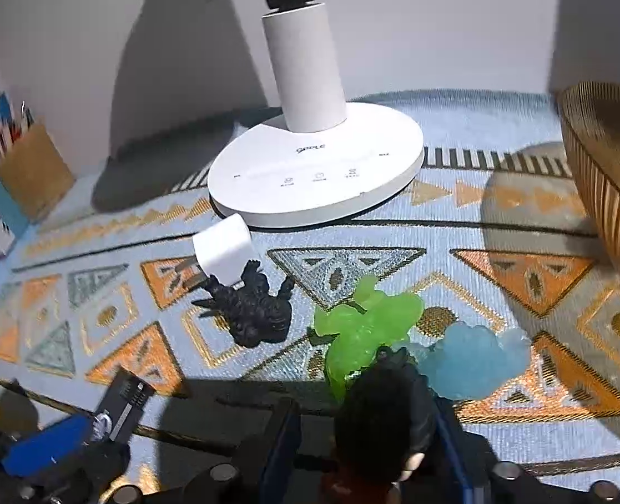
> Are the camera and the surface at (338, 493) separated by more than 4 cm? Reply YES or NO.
YES
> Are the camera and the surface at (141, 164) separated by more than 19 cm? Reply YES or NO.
YES
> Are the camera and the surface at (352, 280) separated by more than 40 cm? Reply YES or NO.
NO
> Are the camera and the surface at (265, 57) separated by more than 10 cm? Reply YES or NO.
YES
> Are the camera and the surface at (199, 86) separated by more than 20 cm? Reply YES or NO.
YES
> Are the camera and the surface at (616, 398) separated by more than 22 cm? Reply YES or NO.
NO
